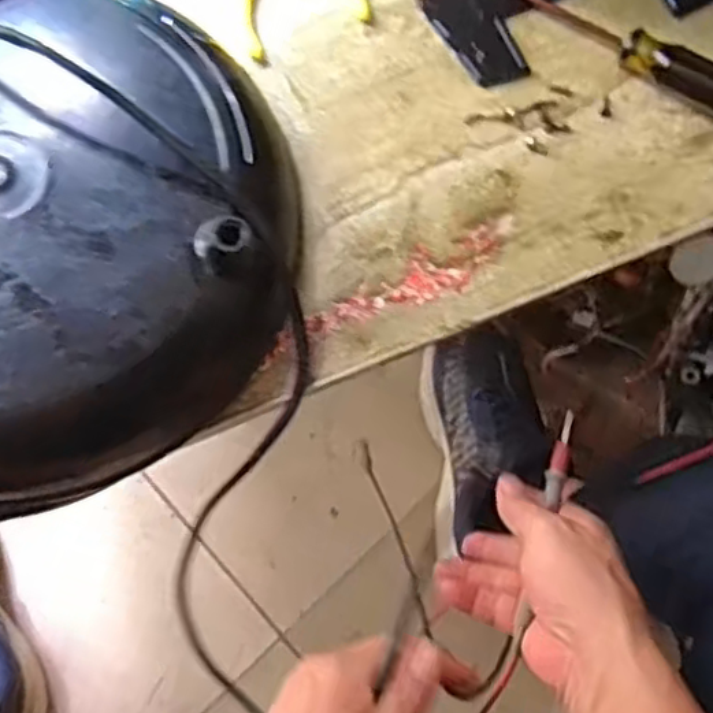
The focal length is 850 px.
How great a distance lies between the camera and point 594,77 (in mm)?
513

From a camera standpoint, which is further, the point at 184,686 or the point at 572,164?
the point at 184,686

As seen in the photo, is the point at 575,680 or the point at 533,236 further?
the point at 533,236

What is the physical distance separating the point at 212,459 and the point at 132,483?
92 mm

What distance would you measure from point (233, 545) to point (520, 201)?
22.51 inches

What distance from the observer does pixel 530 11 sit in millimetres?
527

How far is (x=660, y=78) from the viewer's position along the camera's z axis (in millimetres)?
505

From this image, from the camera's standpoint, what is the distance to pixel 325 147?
0.504 metres

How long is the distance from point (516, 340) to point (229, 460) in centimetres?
33.0

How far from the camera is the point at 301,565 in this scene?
922 mm

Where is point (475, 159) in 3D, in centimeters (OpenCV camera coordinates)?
(7.1, -11.8, 50.4)

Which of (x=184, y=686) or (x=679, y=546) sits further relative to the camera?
(x=184, y=686)

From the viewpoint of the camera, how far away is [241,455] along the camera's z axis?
92.5cm

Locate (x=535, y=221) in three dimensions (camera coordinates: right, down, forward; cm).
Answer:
(10.4, -7.9, 49.3)

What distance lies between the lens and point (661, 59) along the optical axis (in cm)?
49.3

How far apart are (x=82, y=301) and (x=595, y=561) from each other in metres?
0.297

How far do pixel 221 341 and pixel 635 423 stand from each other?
1.852 feet

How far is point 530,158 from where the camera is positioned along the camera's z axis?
19.81 inches

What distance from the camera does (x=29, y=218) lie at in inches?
16.45

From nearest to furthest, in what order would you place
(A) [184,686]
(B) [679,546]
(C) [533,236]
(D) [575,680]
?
(D) [575,680], (C) [533,236], (B) [679,546], (A) [184,686]

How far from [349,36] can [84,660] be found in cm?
70.5

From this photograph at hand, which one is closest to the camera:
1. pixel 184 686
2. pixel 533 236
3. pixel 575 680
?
pixel 575 680

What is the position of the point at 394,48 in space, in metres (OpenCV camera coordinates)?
(0.024, -0.193, 0.523)
